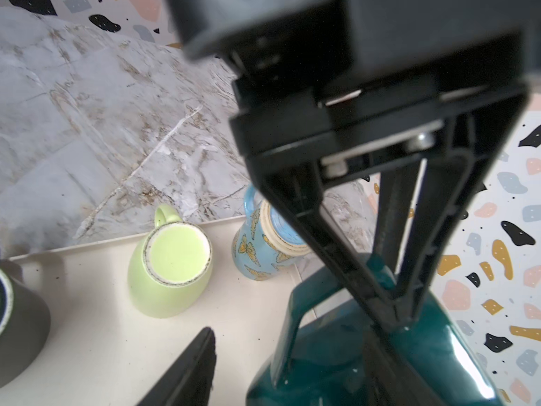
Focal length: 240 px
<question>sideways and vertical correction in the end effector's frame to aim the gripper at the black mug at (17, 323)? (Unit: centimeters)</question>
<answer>18.9 cm to the left / 5.6 cm down</answer>
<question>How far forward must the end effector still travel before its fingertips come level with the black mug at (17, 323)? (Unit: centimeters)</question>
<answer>5.2 cm</answer>
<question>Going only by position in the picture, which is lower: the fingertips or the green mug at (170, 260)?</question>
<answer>the fingertips</answer>
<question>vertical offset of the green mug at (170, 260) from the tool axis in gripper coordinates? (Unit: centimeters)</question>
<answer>4.8 cm down</answer>
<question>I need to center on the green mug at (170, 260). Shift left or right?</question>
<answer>left</answer>
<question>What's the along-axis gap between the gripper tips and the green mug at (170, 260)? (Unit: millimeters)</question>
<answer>104 mm</answer>
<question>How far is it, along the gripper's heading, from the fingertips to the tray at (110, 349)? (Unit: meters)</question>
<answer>0.091 m</answer>
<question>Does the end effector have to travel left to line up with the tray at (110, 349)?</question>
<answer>yes</answer>
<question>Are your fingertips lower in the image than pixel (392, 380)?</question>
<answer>no</answer>
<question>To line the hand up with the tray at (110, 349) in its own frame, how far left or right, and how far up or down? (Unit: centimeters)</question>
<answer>18.0 cm to the left / 14.3 cm down</answer>
